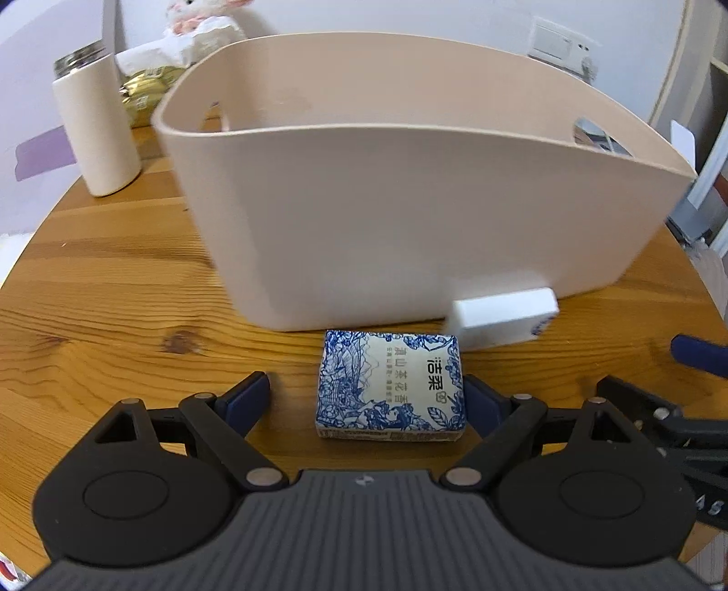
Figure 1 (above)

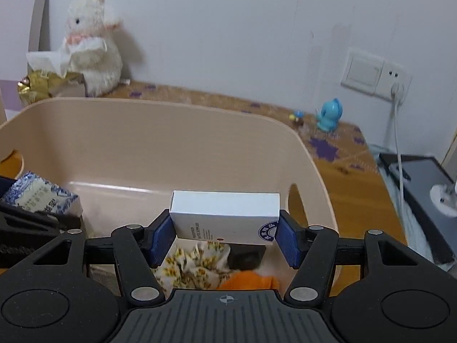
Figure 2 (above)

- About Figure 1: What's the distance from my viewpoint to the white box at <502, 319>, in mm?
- 155 millimetres from the camera.
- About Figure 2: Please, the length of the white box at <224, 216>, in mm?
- Approximately 52 millimetres.
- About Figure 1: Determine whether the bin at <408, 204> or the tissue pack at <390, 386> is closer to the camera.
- Pretty sure it's the bin.
